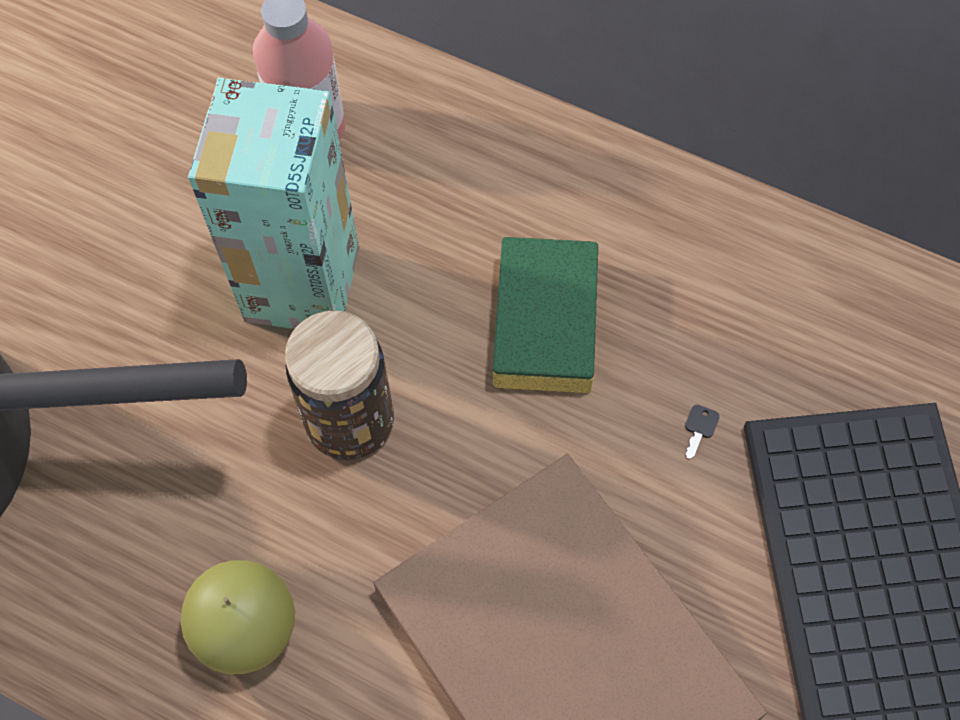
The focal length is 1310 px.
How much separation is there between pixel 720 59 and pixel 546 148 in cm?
31.8

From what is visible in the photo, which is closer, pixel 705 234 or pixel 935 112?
pixel 705 234

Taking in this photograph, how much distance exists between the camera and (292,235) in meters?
0.802

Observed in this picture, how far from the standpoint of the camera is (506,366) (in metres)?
0.879

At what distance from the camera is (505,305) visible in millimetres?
898

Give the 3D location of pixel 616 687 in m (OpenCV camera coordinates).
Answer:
(0.083, 0.199, 0.795)

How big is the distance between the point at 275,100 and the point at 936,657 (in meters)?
0.526

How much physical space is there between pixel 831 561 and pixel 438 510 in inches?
10.06

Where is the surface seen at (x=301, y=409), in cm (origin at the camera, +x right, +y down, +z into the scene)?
(-11.2, 3.1, 82.4)

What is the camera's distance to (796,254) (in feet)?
3.105

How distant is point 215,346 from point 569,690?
0.343 metres

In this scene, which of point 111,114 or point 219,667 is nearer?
point 219,667

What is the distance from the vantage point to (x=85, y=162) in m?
0.987

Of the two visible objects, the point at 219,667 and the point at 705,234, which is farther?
the point at 705,234

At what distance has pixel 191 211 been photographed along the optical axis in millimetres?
968

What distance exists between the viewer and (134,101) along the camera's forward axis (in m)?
1.010

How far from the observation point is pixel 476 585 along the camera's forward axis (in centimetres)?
82.3
